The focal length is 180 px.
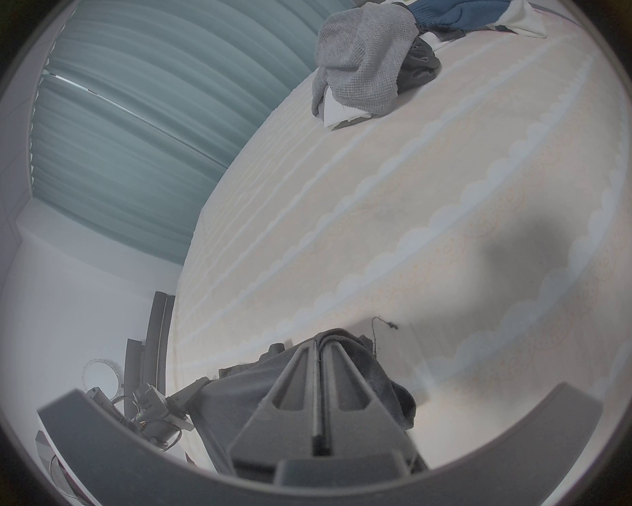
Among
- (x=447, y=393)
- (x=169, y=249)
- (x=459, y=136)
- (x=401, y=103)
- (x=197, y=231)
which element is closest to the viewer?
(x=447, y=393)

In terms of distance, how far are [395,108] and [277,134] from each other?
422 mm

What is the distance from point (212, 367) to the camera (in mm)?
252

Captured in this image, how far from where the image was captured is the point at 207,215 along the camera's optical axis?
32.72 inches

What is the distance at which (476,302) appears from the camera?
0.075 metres

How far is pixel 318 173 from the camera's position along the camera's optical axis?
0.224 metres

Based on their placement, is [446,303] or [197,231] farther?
[197,231]

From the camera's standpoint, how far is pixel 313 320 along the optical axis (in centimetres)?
14.7

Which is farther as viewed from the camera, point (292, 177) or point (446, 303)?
point (292, 177)

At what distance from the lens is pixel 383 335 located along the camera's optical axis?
105mm

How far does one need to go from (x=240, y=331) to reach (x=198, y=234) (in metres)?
0.823

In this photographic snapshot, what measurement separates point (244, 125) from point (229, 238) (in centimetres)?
115.6

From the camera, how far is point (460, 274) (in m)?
0.086

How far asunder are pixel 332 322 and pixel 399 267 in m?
0.066

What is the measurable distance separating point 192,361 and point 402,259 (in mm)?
500

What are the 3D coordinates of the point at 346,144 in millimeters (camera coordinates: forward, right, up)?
(205, 40, 141)

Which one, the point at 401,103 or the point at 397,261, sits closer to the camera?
the point at 397,261

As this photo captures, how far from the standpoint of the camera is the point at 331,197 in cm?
18.7

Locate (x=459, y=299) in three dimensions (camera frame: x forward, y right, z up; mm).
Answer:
(82, 82, -26)

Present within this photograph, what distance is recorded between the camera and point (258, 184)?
0.386m

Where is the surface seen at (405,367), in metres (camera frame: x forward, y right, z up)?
(0.089, 0.054, -0.069)

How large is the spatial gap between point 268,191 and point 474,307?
34.0 cm

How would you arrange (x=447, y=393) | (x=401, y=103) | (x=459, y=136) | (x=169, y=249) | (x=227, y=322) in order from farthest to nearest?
(x=169, y=249)
(x=227, y=322)
(x=401, y=103)
(x=459, y=136)
(x=447, y=393)
